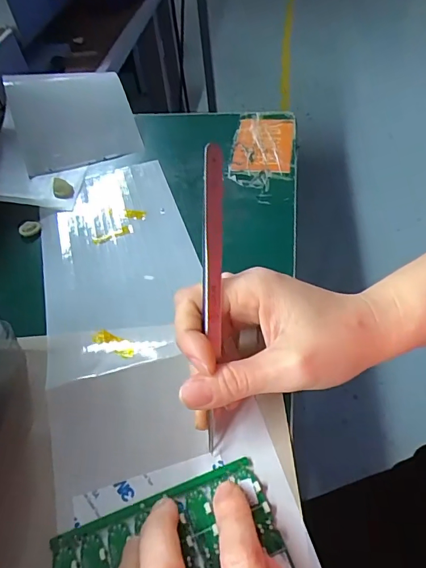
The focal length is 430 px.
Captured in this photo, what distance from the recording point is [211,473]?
217 millimetres

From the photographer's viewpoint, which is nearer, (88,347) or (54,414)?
(54,414)

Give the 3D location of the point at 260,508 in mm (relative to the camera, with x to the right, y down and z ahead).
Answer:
(23, 107, 205)

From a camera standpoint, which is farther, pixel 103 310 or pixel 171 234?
pixel 171 234

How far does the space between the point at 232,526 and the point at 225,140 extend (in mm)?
343

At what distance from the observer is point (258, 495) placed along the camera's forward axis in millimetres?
209

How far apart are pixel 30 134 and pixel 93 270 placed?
205 millimetres

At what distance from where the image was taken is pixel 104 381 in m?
0.25

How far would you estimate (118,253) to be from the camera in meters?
0.33

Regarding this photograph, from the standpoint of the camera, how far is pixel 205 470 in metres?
0.22

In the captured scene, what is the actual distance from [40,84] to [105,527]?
420 mm

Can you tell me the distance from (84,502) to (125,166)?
0.956ft

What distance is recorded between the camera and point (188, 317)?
21.1 centimetres

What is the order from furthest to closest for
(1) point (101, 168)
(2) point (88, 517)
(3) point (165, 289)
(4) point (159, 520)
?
1. (1) point (101, 168)
2. (3) point (165, 289)
3. (2) point (88, 517)
4. (4) point (159, 520)

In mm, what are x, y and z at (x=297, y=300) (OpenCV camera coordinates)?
(43, 8, 217)

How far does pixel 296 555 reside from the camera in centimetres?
19.4

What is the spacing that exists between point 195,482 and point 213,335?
0.07m

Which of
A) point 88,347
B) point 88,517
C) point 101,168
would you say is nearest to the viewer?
point 88,517

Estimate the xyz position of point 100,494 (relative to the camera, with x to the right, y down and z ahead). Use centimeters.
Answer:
(-5.7, 10.6, 21.7)

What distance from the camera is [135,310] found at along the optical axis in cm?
29.3

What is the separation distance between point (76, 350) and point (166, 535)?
128 mm

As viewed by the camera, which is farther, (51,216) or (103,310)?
(51,216)

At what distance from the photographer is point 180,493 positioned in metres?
0.21
